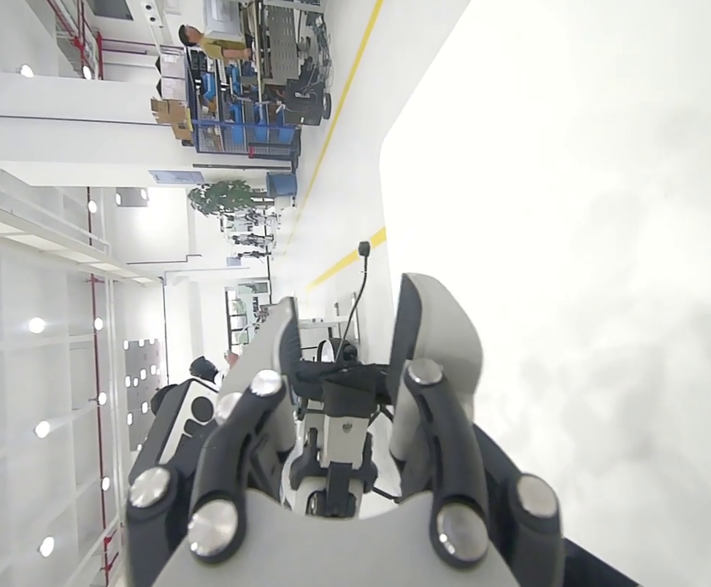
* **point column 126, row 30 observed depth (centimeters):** 563.0
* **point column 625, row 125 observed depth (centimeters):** 24.9
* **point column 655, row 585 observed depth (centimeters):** 24.1
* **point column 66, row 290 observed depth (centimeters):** 530.9
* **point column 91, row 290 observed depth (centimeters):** 595.2
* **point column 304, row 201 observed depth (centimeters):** 489.1
